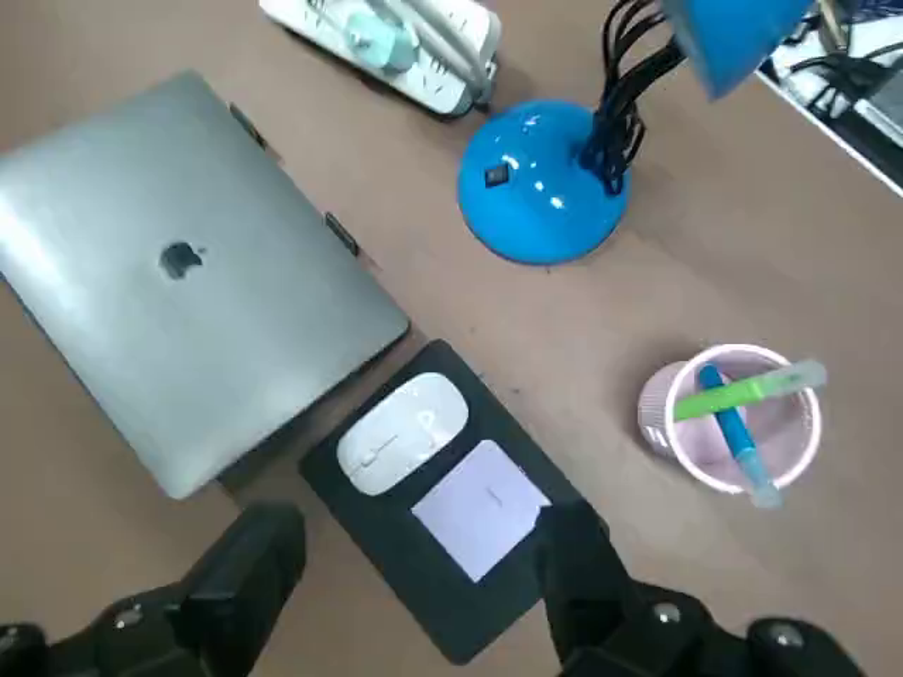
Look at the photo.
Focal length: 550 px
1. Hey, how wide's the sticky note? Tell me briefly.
roughly 3.4 inches
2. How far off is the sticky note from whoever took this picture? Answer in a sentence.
The sticky note sits about 17.0 inches away.
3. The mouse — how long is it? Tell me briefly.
Somewhere around 4.5 inches.
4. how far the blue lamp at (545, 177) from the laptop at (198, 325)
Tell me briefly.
Around 11.5 inches, point to point.
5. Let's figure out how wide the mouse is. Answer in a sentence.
I'd say 2.3 inches.
